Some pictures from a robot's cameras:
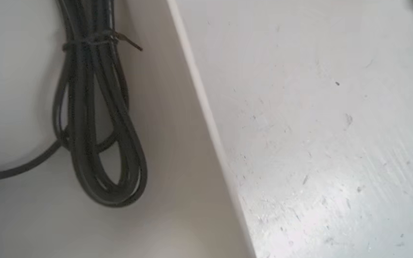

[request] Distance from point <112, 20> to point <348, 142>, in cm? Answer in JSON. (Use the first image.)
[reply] {"answer_cm": 15}
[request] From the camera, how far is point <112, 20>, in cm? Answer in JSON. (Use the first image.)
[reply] {"answer_cm": 14}
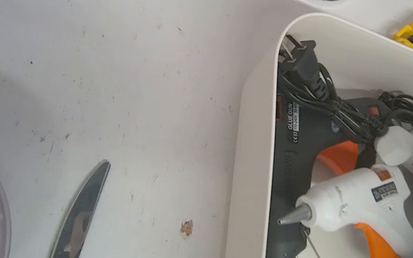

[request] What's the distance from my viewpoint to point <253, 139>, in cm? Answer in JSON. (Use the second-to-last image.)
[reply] {"answer_cm": 18}
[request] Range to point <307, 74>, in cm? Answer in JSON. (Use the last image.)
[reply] {"answer_cm": 26}
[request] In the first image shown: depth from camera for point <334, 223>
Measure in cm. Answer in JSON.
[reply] {"answer_cm": 19}
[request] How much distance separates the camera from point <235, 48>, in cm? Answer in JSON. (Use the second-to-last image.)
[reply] {"answer_cm": 18}
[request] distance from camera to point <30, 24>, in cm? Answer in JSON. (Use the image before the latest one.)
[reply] {"answer_cm": 15}
